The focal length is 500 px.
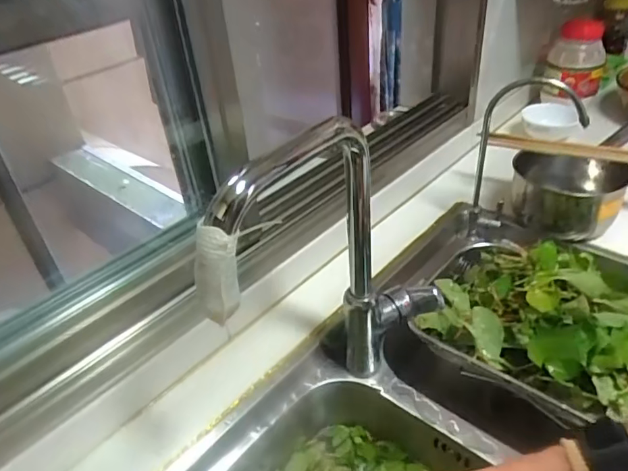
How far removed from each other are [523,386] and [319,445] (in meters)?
0.26

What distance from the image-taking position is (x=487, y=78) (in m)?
1.16

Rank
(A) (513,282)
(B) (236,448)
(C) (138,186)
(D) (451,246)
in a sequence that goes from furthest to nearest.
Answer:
(C) (138,186)
(D) (451,246)
(A) (513,282)
(B) (236,448)

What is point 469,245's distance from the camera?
2.651 feet

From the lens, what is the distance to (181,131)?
1.854ft

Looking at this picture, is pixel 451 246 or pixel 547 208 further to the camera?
pixel 451 246

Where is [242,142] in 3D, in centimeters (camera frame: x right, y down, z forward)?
(-7.8, -10.2, 54.5)

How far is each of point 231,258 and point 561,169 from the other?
684mm

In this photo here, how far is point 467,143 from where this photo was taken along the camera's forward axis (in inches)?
37.99

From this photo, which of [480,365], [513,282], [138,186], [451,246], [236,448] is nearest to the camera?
[236,448]

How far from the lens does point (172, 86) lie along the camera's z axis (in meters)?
0.54

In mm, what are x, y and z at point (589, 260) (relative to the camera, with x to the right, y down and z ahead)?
(371, 34, 672)

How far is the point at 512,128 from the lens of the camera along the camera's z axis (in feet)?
3.52

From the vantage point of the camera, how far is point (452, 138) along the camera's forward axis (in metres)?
0.93

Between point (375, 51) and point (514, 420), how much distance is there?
69.13 inches

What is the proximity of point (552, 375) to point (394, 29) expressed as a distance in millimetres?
1675

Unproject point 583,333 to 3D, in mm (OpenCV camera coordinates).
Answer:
(308, 112, 571)

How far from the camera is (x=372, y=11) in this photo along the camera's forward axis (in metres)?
1.87

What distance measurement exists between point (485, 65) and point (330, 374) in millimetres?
815

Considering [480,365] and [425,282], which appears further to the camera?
[425,282]

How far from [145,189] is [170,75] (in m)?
2.26

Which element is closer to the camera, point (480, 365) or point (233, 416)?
point (233, 416)

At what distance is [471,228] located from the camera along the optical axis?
83.1 centimetres
